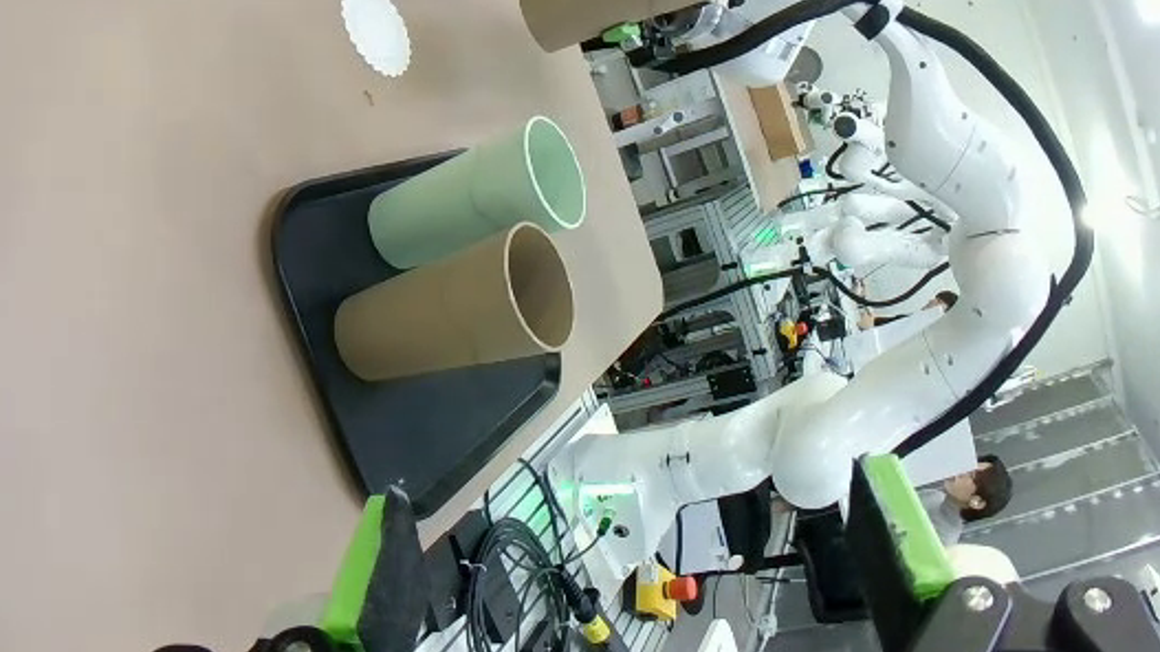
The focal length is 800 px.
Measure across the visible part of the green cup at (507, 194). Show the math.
True span ≈ 17.3 cm
Edges: (383, 257), (576, 161)
Span in pixels = √((576 − 383)² + (257 − 161)²) = 216 px
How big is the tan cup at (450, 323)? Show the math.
True span ≈ 17.2 cm
Edges: (350, 367), (567, 274)
Span in pixels = √((567 − 350)² + (367 − 274)²) = 236 px
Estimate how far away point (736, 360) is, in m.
2.732
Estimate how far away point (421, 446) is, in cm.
61.0
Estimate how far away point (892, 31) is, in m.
0.801
